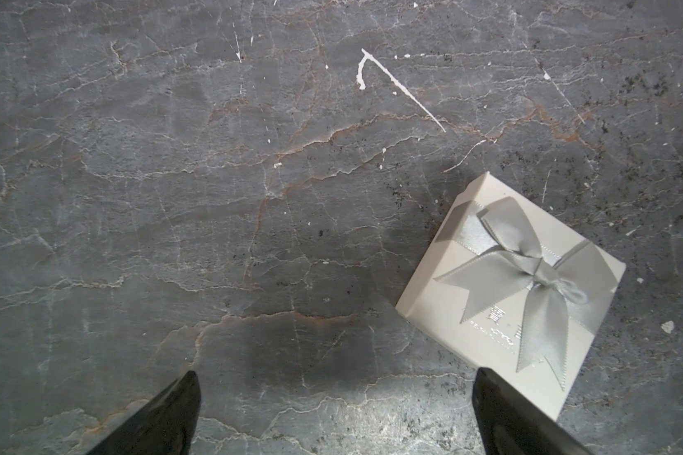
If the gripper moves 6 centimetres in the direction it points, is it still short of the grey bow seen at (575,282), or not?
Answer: No
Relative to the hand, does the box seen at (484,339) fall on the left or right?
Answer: Right
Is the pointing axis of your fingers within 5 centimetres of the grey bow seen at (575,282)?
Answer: No
